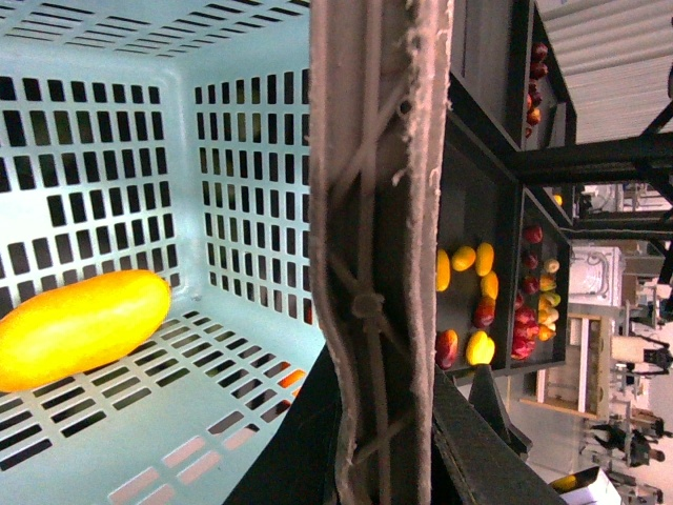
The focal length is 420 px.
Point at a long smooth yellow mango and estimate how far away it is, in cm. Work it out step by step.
Position in the image: (79, 327)
Edge pixels: (67, 286), (94, 367)
Apparent size = √((94 − 67)² + (367 − 286)²) = 85 px
True size ≈ 5.6 cm
Distance from the camera = focal length × true size / apparent size = 420 × 5.6 / 85 = 27.7 cm
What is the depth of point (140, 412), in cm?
26.1
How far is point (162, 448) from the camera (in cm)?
23.7
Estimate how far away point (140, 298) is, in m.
0.287
